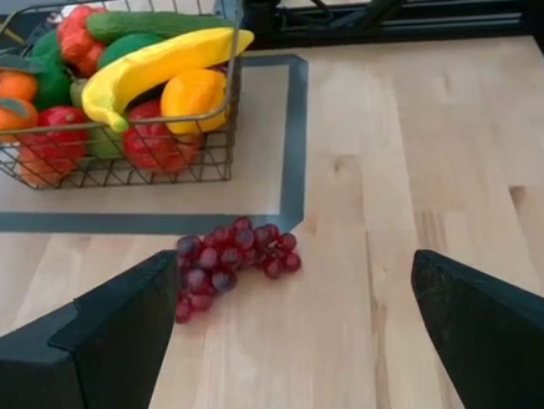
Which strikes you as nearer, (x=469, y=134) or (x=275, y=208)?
(x=275, y=208)

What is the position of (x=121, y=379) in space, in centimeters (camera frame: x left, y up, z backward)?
(2.8, -3.2, -7.3)

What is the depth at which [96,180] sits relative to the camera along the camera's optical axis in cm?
46.0

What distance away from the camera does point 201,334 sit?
1.135 feet

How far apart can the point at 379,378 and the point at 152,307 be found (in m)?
0.275

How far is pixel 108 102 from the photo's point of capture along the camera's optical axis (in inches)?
12.35

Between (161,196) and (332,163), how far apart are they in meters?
0.191

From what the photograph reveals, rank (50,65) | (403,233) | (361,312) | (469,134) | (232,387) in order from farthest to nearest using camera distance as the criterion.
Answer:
1. (469,134)
2. (50,65)
3. (403,233)
4. (361,312)
5. (232,387)

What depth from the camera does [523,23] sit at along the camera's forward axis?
20.64 inches

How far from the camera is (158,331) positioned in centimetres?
9.1

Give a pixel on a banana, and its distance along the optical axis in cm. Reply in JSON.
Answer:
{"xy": [157, 62], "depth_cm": 36.8}

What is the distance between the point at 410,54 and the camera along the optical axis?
0.533 meters

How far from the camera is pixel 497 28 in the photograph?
20.88 inches

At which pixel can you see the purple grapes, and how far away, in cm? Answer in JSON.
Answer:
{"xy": [232, 259], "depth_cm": 33.8}

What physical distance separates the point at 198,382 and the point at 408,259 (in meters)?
0.210

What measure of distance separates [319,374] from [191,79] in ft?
0.885

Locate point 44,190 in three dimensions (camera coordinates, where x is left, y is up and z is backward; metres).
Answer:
(0.267, 0.017, -0.461)

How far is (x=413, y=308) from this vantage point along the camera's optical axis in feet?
1.121

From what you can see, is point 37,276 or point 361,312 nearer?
point 361,312
